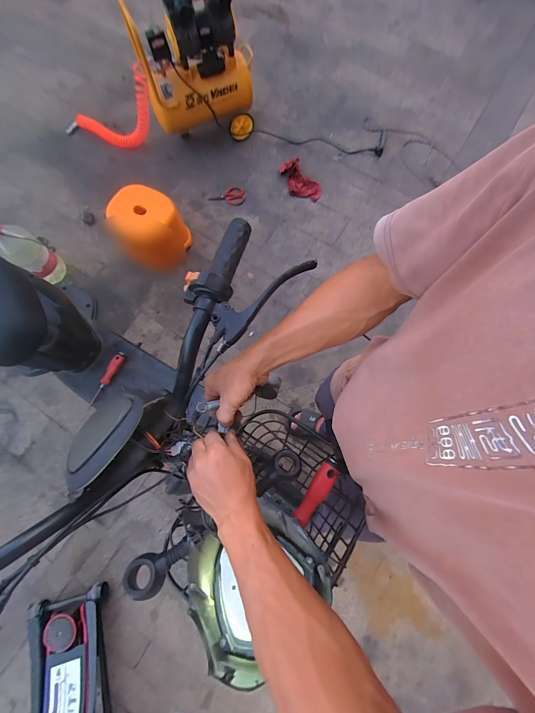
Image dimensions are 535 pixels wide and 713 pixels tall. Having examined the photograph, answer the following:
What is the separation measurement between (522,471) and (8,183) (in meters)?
1.98

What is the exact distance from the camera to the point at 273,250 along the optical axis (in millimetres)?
1429

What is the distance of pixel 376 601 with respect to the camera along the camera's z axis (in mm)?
1056

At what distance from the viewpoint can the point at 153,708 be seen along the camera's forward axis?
96.7 cm

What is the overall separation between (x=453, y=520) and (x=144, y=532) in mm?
1197

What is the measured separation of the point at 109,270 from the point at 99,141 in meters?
0.64

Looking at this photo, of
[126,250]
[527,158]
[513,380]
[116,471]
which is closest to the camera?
[513,380]

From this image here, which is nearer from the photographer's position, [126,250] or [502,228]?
[502,228]

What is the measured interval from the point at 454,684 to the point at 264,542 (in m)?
1.22

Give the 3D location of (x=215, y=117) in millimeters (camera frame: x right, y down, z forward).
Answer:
(-234, -1067, 1302)

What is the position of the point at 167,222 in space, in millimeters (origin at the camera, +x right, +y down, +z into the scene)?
(-417, -559, 1220)

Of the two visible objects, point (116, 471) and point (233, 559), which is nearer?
point (233, 559)

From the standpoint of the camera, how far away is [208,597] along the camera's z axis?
0.40 meters

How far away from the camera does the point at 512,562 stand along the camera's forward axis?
175 mm

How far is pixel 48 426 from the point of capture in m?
1.18

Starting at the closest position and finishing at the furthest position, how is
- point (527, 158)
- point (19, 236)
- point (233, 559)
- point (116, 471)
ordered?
point (527, 158), point (233, 559), point (116, 471), point (19, 236)

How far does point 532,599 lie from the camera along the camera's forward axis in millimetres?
158

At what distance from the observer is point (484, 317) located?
0.20m

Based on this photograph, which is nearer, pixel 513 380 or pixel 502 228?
pixel 513 380

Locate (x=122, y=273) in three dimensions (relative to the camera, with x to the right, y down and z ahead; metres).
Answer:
(-0.674, -0.384, 1.353)

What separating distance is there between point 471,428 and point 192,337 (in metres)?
0.30

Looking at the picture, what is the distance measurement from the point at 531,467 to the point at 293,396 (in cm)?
107.8

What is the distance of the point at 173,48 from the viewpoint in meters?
1.06
